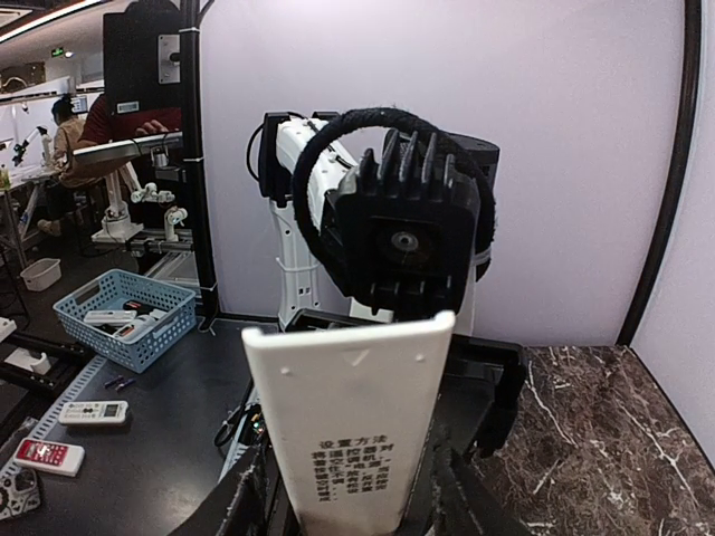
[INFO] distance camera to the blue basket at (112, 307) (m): 0.819
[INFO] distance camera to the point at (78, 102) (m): 2.778
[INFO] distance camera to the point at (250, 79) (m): 0.624
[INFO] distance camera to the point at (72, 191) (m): 2.733
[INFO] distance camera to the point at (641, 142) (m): 0.611
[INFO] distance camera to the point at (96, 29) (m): 2.507
